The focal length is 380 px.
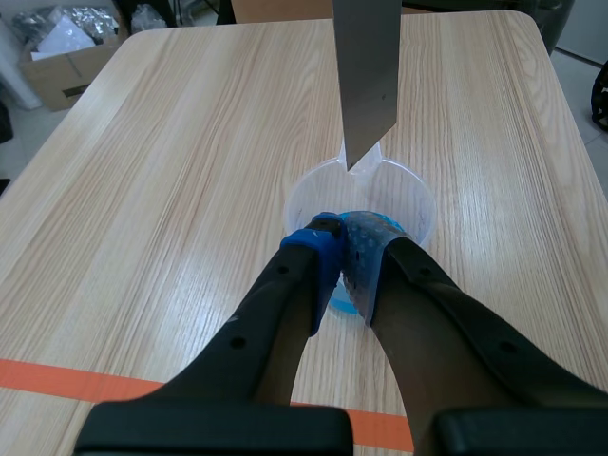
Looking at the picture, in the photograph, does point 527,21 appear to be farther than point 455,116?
Yes

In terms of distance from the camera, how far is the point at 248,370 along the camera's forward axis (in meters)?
0.063

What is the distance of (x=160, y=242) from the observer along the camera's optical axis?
1.128 ft

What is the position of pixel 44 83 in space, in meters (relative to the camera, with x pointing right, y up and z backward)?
(-1.245, 0.718, -1.749)

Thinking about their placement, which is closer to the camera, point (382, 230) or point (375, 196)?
point (382, 230)

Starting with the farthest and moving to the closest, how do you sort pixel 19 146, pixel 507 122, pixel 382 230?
pixel 19 146
pixel 507 122
pixel 382 230

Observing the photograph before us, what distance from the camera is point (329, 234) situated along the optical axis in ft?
0.368

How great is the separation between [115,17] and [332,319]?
6.983ft

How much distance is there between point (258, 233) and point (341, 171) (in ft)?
0.367

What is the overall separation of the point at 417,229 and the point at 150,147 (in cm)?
32.9

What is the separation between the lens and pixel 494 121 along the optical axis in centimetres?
38.6

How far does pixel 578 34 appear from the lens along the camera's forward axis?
1522 mm

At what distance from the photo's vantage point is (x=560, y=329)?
0.257m

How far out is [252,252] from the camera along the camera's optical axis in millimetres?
326

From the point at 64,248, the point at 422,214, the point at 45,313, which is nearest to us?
the point at 422,214

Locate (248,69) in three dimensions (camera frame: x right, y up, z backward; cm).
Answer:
(-7.9, 22.2, -49.9)

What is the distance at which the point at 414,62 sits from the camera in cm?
46.4

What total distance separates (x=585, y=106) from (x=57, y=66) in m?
2.239

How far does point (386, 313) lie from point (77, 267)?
33.1cm

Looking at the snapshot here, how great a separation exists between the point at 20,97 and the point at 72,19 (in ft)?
1.539

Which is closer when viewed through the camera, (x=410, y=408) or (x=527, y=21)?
(x=410, y=408)

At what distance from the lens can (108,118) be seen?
473 mm

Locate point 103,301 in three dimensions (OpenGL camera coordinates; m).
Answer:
(-0.173, -0.057, -0.314)
